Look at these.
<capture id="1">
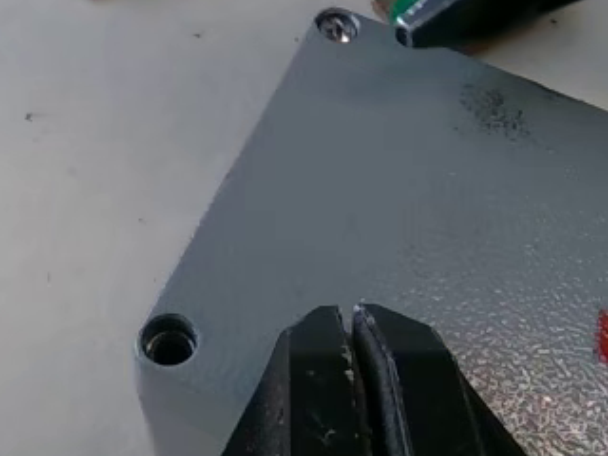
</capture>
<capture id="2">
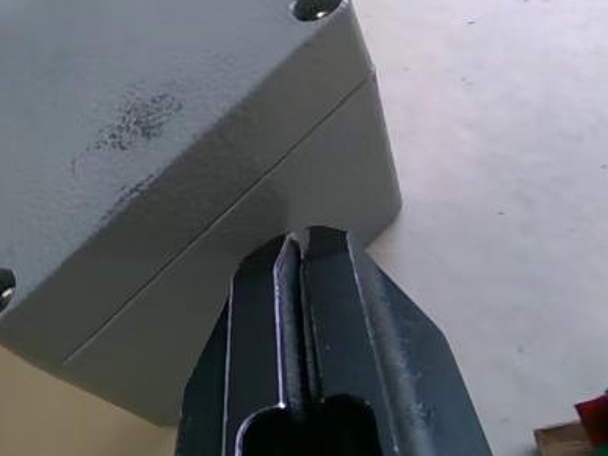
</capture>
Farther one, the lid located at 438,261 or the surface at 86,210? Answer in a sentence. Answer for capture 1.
Looking at the lid located at 438,261 and the surface at 86,210, the one further back is the surface at 86,210.

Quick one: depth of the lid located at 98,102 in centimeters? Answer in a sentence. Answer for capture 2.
The camera's distance to the lid located at 98,102 comes out to 9.2 centimetres.

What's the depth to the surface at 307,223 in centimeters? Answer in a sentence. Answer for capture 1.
Looking through the camera, the surface at 307,223 is about 11.6 centimetres away.

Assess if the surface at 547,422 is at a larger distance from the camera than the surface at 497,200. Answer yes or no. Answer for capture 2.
no

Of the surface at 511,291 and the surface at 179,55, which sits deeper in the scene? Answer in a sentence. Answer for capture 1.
Between the surface at 511,291 and the surface at 179,55, the one lying at greater depth is the surface at 179,55.

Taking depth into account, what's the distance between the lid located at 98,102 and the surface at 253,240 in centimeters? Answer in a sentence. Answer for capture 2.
As the crow flies, the lid located at 98,102 to the surface at 253,240 is 3.3 centimetres.

